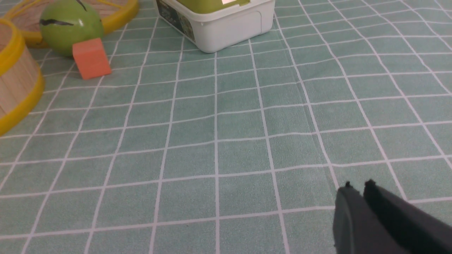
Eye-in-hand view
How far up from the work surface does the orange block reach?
It's 3.4 centimetres tall.
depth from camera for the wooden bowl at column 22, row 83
Roughly 34.6 centimetres from the viewpoint.
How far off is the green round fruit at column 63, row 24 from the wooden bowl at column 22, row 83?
Roughly 9.7 centimetres in a straight line.
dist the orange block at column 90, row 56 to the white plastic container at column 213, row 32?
roughly 15.0 centimetres
